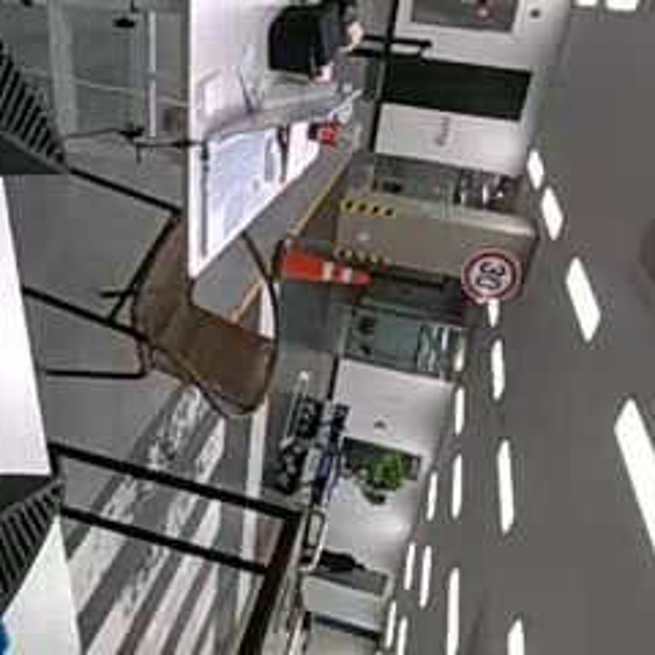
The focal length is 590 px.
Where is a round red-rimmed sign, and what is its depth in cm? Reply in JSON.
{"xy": [489, 274], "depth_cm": 490.7}
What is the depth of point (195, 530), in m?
4.451
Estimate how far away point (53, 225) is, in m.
1.883
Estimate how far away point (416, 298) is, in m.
9.925
